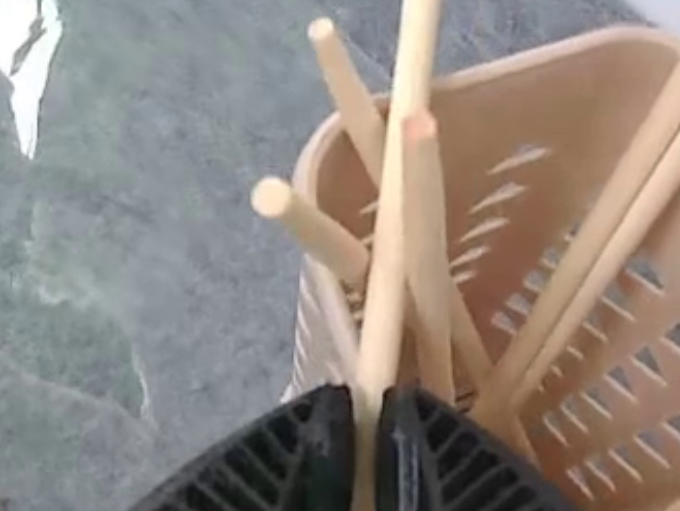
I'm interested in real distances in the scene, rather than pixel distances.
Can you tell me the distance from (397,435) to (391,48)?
0.788ft

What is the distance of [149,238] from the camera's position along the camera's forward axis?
0.981 ft

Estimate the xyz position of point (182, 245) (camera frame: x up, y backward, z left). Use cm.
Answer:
(0.3, -30.0, 4.9)

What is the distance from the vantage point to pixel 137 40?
12.87 inches

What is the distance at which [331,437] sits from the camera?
0.120 meters

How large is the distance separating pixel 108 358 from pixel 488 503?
0.641 ft

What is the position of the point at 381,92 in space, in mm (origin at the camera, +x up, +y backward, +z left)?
(58, -332, -15)

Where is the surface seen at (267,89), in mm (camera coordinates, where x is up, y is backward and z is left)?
(57, -326, 25)

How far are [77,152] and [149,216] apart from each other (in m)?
0.031

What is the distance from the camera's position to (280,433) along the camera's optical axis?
12.0 cm

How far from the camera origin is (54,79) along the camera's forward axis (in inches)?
12.45

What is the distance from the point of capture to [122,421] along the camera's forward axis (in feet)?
0.908

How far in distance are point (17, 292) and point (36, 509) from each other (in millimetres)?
64

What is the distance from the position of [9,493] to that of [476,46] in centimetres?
21.6

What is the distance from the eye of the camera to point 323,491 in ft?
0.390

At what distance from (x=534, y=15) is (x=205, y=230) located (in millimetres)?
155

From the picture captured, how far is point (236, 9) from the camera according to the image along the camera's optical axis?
1.107 feet

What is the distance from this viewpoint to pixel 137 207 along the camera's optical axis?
11.92 inches
